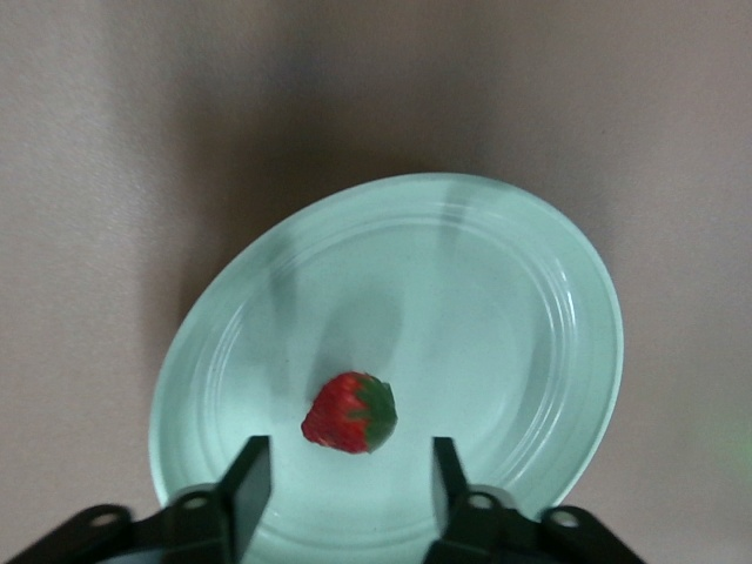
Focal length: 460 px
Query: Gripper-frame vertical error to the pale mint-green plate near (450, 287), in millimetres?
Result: Move 59 millimetres up.
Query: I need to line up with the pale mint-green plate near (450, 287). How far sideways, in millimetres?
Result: Maybe 40 millimetres to the right.
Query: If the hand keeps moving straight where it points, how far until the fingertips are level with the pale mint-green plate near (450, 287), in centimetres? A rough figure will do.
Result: 3 centimetres ahead.
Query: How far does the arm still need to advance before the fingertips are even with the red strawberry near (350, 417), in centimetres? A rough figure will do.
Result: 1 centimetre ahead.
